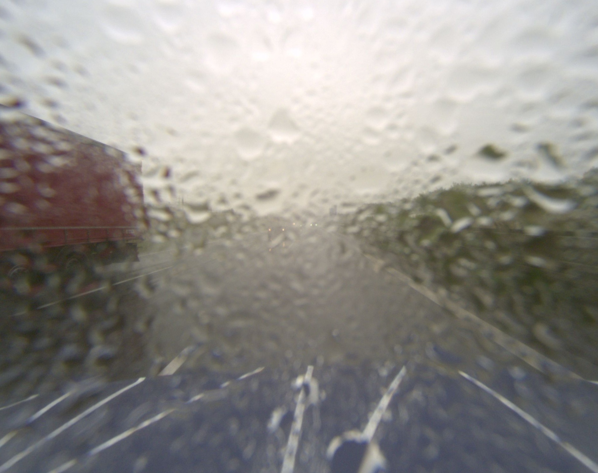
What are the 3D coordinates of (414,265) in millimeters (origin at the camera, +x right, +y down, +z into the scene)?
(4260, 1052, 10103)

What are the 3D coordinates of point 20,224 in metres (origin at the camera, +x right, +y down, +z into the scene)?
(-5.75, -0.27, 6.14)

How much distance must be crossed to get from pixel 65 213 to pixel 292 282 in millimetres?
5850

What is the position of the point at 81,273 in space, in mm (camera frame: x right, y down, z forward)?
(-5648, 948, 7709)

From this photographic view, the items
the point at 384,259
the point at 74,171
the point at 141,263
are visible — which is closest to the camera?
the point at 74,171

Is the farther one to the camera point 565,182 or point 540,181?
point 540,181

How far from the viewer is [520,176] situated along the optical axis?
56.3 meters

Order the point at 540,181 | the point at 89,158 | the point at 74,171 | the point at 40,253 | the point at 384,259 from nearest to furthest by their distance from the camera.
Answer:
the point at 40,253 → the point at 74,171 → the point at 89,158 → the point at 384,259 → the point at 540,181

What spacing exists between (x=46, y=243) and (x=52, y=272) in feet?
2.62

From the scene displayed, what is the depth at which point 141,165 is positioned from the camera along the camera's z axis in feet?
33.3

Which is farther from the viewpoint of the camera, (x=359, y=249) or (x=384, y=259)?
(x=359, y=249)

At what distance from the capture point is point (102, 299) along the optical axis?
21.2 ft

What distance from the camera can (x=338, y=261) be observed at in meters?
11.3

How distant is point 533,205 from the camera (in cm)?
4910

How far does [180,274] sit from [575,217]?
136 feet

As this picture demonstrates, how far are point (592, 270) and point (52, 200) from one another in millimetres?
11514

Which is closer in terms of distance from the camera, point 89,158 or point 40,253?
point 40,253

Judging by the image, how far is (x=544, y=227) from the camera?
105 ft

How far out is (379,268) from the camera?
976 cm

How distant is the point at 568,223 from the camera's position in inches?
1159

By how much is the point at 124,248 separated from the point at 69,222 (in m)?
3.02

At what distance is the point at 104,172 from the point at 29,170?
2.25 m

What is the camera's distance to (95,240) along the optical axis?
8.15m
